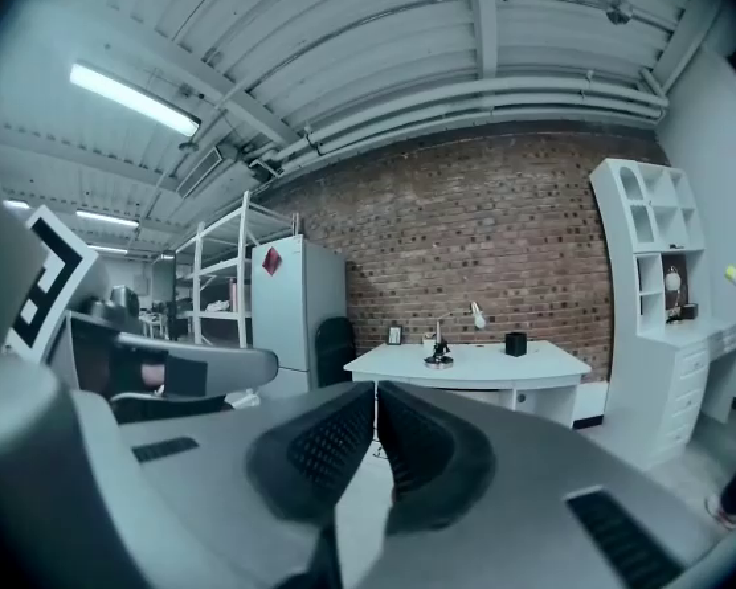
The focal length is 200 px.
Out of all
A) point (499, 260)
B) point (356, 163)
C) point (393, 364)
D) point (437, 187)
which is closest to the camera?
point (393, 364)

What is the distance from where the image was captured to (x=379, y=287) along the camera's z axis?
63.23 inches

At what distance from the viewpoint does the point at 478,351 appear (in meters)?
1.12

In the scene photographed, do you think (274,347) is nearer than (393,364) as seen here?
No

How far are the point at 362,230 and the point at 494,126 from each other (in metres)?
1.50

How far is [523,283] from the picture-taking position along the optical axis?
1170mm

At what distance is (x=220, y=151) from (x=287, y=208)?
992 mm

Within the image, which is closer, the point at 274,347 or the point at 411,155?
the point at 274,347

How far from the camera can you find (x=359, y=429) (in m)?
0.09

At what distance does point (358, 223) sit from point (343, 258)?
14.03 inches

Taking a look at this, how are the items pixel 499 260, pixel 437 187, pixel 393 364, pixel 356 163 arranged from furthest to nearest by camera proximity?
pixel 356 163
pixel 437 187
pixel 499 260
pixel 393 364

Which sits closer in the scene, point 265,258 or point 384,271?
point 265,258

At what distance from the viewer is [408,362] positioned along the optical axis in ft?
3.56

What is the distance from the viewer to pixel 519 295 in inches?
46.54

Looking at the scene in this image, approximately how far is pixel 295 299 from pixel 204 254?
9.285 ft

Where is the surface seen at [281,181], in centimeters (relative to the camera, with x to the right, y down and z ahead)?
(-107.7, -137.5, 214.8)

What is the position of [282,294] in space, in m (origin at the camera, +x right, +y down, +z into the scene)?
(-0.541, 0.003, 1.216)

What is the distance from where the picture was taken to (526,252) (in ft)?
3.80

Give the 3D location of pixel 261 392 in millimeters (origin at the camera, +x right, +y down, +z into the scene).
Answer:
(-784, 729, 1311)

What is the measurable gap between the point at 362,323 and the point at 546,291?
141.2 cm

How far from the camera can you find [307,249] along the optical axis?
1.22 metres

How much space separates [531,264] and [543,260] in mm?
96

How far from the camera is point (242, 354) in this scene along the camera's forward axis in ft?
0.33
